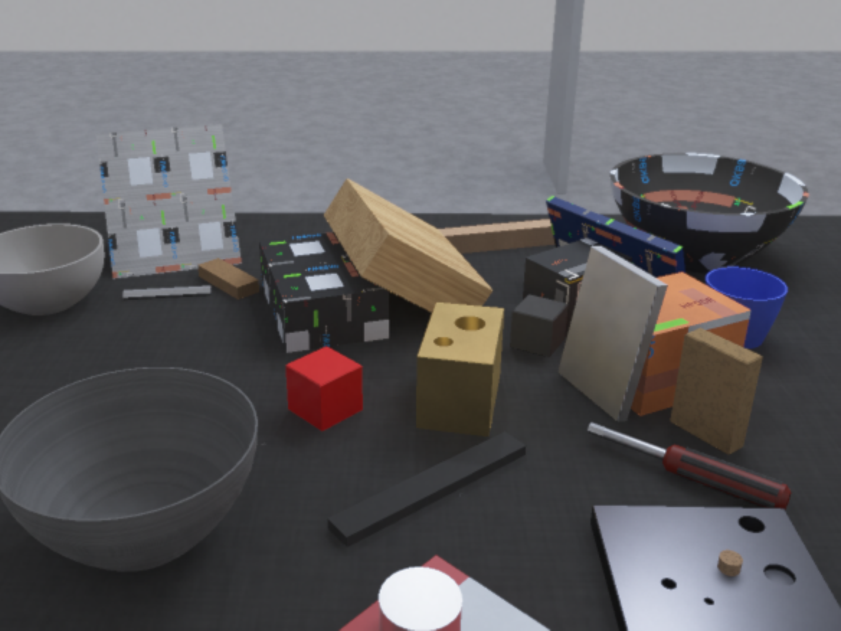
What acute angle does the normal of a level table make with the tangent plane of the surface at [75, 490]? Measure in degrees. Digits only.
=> 40
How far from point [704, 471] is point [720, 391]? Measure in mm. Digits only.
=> 53
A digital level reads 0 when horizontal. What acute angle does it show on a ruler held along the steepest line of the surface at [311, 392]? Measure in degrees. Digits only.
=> 90
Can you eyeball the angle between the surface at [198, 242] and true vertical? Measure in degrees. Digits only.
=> 36
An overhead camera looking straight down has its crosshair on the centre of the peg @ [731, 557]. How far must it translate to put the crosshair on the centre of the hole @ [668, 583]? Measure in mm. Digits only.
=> 34
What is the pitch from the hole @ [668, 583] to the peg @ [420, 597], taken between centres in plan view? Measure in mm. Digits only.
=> 123
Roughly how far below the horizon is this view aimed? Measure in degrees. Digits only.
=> 28
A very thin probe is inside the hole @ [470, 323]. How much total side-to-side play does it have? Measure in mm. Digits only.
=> 20
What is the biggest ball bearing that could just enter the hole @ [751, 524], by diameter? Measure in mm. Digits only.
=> 13
